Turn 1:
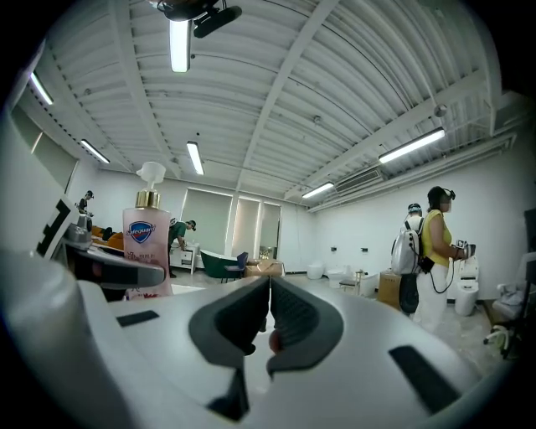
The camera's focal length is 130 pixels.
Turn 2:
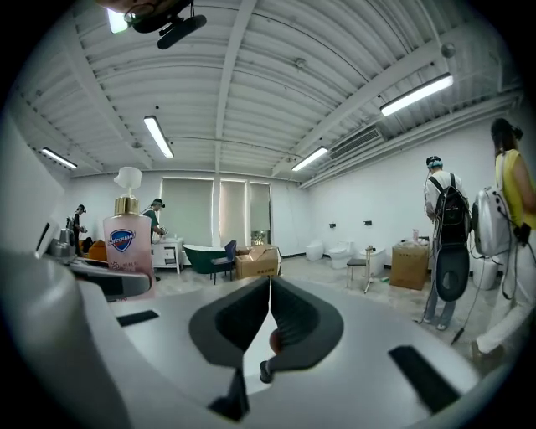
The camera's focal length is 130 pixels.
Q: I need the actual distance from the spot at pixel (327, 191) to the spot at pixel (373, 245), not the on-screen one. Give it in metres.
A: 2.27 m.
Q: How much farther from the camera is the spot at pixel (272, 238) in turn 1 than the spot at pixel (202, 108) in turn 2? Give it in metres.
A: 3.33 m.
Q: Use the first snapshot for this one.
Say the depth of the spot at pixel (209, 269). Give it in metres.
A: 3.15 m.
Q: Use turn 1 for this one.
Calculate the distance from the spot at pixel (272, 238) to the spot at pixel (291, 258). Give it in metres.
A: 1.12 m.
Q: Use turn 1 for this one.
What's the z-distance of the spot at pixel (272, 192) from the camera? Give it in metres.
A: 4.65 m.
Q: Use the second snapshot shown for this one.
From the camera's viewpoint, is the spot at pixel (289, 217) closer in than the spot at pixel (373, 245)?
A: No.
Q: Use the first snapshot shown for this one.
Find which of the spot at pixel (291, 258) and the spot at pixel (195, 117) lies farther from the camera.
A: The spot at pixel (291, 258).
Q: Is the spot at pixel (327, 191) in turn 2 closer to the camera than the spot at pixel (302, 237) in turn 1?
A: Yes.
